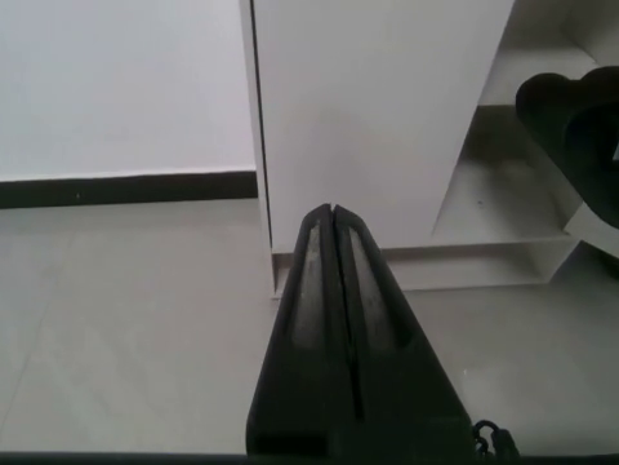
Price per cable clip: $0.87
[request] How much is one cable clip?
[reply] $0.87
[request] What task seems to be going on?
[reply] No clear task is visible; the gripper is closed and pointed toward a white cabinet.
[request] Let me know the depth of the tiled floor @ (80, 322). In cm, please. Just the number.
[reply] 59.1
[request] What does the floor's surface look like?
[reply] Smooth, pale and slightly glossy
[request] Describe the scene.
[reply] A closed black gripper points toward a white cabinet or shelf unit standing on a pale grey floor. Open shelves are on the right, with a dark, curved object partly in view in front of them. On the left is a plain white wall with a black baseboard.
